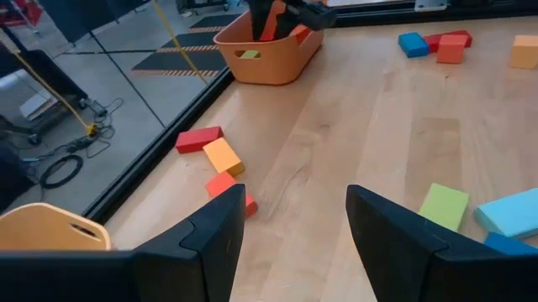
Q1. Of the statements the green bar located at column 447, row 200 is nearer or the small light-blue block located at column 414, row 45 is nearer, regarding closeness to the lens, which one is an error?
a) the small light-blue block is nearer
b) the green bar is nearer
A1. a)

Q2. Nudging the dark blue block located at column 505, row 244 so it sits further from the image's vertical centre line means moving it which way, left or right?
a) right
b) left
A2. a)

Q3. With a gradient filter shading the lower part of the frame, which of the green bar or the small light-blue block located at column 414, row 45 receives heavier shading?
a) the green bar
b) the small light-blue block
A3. a)

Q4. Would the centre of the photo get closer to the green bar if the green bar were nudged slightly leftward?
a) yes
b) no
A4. a)

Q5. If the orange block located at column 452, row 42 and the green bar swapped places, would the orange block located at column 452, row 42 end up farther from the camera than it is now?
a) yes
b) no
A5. b)

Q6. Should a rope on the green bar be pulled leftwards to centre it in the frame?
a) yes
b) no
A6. a)

